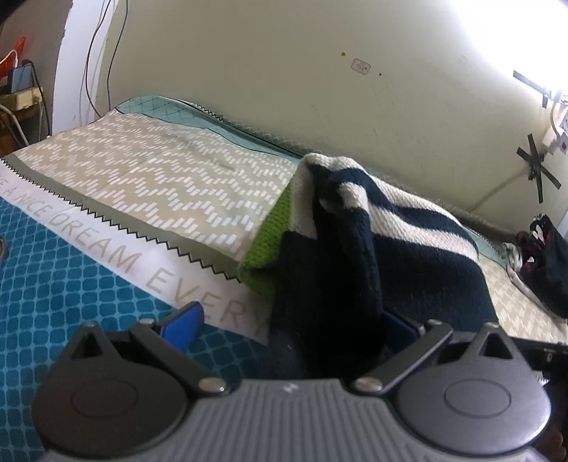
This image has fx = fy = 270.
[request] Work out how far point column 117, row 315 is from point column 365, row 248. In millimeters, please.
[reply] approximately 144 millimeters
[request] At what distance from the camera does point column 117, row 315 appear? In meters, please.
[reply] approximately 0.129 meters
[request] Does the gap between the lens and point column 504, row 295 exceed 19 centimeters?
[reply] yes
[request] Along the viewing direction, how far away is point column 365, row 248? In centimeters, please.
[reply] approximately 12.8 centimeters
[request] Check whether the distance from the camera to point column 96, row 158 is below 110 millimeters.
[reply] no
